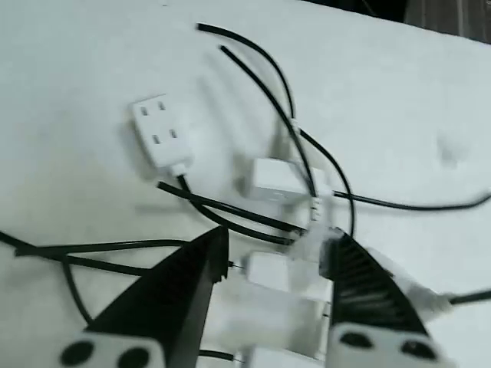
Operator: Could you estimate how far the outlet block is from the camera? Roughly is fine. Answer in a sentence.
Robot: From the lens, the outlet block is about 9 inches away.
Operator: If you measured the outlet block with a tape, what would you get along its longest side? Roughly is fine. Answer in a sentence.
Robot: Based on the photo, the length of the outlet block is estimated at 2 inches.
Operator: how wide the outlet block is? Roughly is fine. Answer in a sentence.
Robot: The outlet block is roughly 1 inch across.
